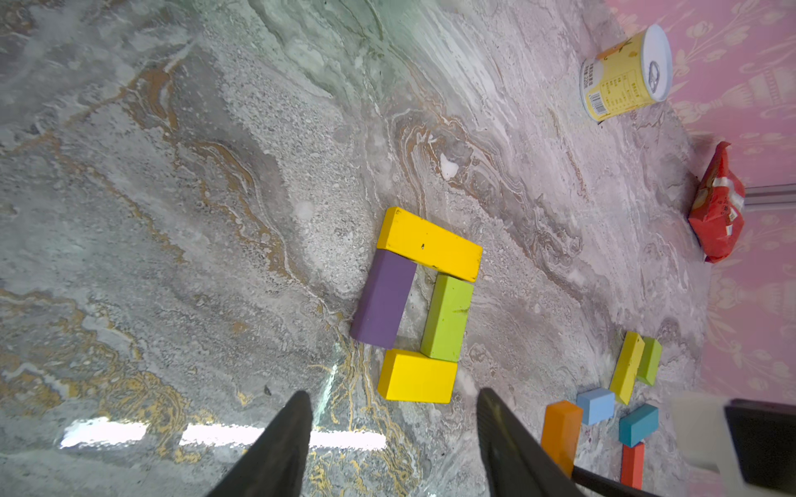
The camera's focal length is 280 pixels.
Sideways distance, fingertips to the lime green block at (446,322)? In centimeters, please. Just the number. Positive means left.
-4.0
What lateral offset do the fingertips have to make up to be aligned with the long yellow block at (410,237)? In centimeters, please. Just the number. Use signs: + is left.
-1.2
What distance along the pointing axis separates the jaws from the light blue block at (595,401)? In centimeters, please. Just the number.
15.5
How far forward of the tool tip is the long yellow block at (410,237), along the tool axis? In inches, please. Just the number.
4.7
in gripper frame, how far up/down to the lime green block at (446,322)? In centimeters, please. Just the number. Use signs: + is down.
6.1
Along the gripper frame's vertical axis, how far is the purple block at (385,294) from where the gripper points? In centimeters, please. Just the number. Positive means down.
2.7
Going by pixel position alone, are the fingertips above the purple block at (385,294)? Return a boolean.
False
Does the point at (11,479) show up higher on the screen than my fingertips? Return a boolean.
False
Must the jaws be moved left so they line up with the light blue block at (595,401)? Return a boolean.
False
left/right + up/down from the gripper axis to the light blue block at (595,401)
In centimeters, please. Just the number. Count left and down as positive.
[-24.0, 21.8]
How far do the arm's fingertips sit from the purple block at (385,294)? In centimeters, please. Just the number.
9.9
